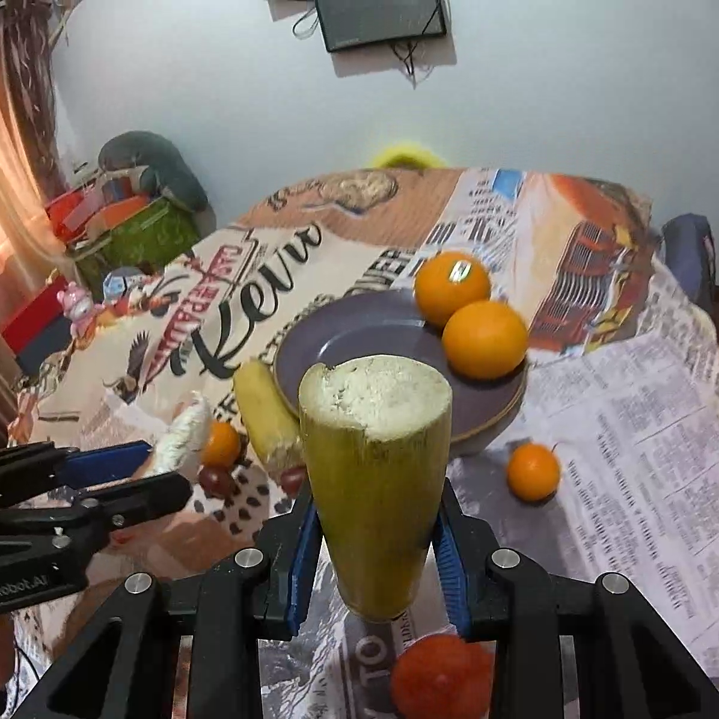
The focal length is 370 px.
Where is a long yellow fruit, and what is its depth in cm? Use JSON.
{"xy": [375, 419], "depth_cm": 6.9}
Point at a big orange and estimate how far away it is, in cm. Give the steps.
Position in the image: (485, 337)
Edges: (472, 303), (499, 377)
Span in pixels = sqrt((499 - 472)^2 + (377 - 303)^2) = 79 px
True span ≈ 5.8 cm
Distance from the camera = focal length * true span / span in pixels = 370 * 5.8 / 79 = 27.2 cm
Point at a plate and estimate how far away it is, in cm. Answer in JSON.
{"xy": [365, 324], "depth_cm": 33.7}
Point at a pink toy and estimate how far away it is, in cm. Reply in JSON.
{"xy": [81, 310], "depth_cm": 75.5}
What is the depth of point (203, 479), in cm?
23.9
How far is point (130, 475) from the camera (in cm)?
16.5
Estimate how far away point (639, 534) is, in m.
0.170
